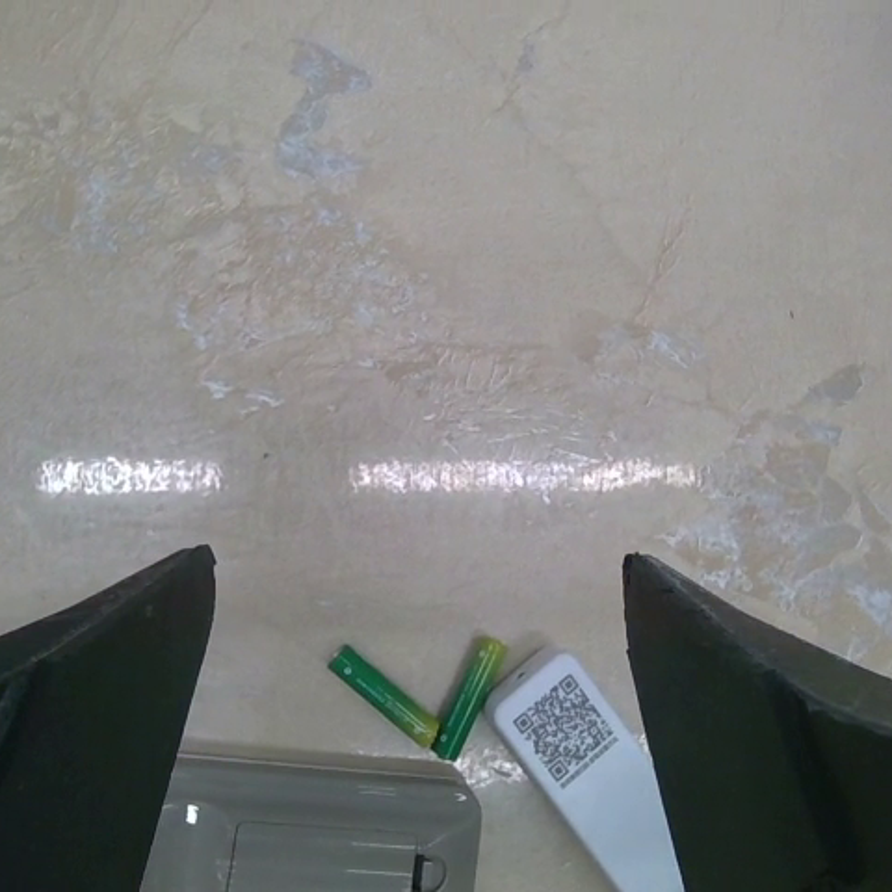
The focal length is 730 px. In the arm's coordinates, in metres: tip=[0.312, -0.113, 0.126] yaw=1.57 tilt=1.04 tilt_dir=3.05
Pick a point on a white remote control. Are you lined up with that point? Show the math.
White remote control: at (549, 710)
Going straight down, the gripper lands at: (379, 579)
Error right in the image ≈ 0.056 m
Error up in the image ≈ -0.043 m
Image right, in the arm's axes = (cos(yaw), sin(yaw)) = (cos(1.57), sin(1.57)) = (0.001, 1.000)
Image up, in the arm's axes = (-sin(yaw), cos(yaw)) = (-1.000, 0.001)
Move = error right × image right + error up × image up = 0.056 × (0.001, 1.000) + (-0.043) × (-1.000, 0.001) = (0.043, 0.056) m
New position = tip + move = (0.312, -0.113) + (0.043, 0.056) = (0.355, -0.057) m
Distance to move = √(0.043² + 0.056²) = 0.071 m
Lined up (within 0.02 m)? 0.071 ≥ 0.02, so no
